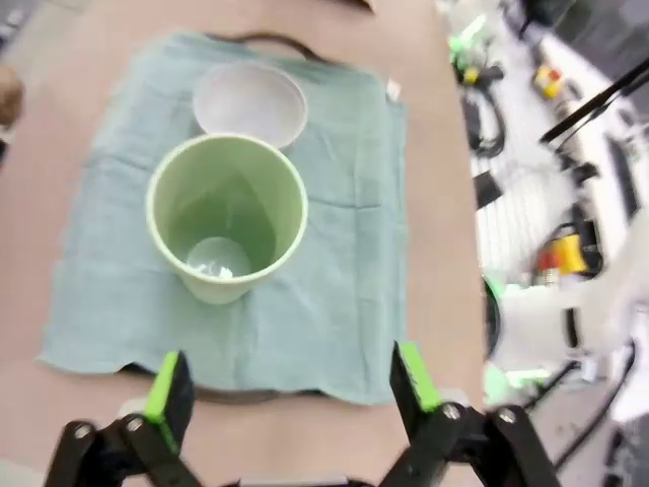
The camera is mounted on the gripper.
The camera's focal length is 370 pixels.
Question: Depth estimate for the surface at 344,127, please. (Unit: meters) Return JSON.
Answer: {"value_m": 0.427}

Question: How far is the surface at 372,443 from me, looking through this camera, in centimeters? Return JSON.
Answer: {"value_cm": 34.1}

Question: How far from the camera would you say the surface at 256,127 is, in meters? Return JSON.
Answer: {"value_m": 0.379}

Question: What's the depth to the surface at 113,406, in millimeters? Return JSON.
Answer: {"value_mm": 278}

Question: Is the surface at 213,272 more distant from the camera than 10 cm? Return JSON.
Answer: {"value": true}

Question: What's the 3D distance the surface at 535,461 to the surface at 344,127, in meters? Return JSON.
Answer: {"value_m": 0.411}

